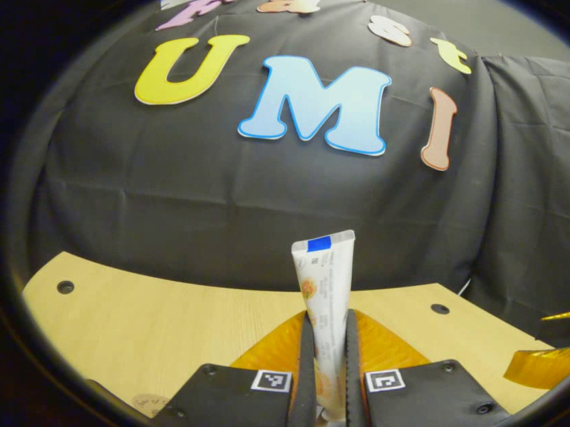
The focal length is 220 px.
**In this picture, how far from the camera is point (234, 198)? (in millimeters) A rough figure will do. Tell me briefly.**
It's about 581mm away.

**From where the camera sits, does point (379, 338) lie nearer than point (419, 122)? True or false?**
True

**So how far away from us is point (333, 191) in this picture? (in millimeters) A rough figure will do. Tell me briefly.**
Roughly 615mm.

**Quick one: depth of point (278, 272)? (in millimeters) A rough figure will do. Tell me briefly.**
Its depth is about 611mm.

**Work out how far point (333, 191) is from point (379, 338). (in millimeters) A rough figure will do. Tell me briefly.**
Somewhere around 555mm.

**What distance separates point (408, 110) from the camera? (in millimeters) A rough figure will do. Tell me briefly.**
It's about 599mm away.

**please estimate depth for point (193, 258)
(in millimeters) A rough figure will do. Tell me briefly.**
Looks like 575mm.

